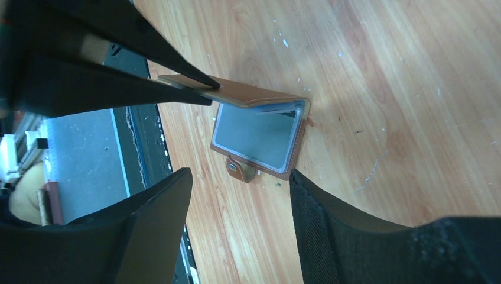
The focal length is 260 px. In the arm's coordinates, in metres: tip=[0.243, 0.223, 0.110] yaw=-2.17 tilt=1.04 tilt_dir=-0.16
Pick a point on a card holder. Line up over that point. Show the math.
Card holder: at (260, 124)
Spot straight below the gripper: (304, 165)
Offset right in the picture ≈ -0.041 m
Offset up in the picture ≈ 0.037 m
Picture right, in the arm's axes = (cos(yaw), sin(yaw)) = (cos(-2.17), sin(-2.17)) = (-0.564, -0.826)
Picture up, in the arm's axes = (-sin(yaw), cos(yaw)) = (0.826, -0.564)
Move = offset right · picture right + offset up · picture up = -0.041 · (-0.564, -0.826) + 0.037 · (0.826, -0.564) = (0.054, 0.013) m
Target = tip + move = (0.243, 0.223) + (0.054, 0.013) = (0.297, 0.236) m
Length of the move = √(0.054² + 0.013²) = 0.056 m
Lined up already (within 0.02 m)? 0.056 ≥ 0.02, so no
